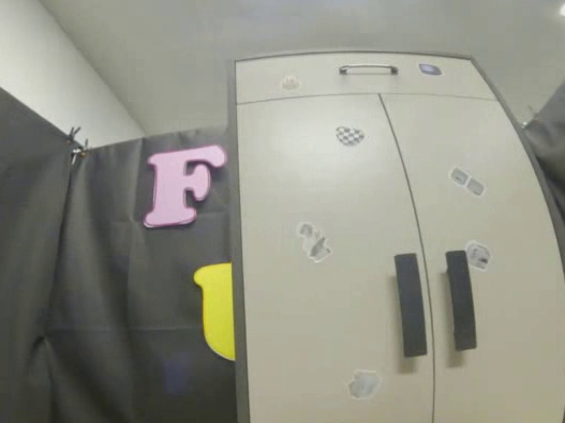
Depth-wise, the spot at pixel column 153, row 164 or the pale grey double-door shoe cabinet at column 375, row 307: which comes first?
pale grey double-door shoe cabinet at column 375, row 307

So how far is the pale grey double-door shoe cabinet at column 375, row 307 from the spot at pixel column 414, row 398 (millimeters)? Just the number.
161

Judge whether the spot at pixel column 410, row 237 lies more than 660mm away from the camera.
no

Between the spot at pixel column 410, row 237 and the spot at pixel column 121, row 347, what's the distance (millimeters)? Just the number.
821

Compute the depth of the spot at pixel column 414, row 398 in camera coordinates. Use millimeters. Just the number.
383

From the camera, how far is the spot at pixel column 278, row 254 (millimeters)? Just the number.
475

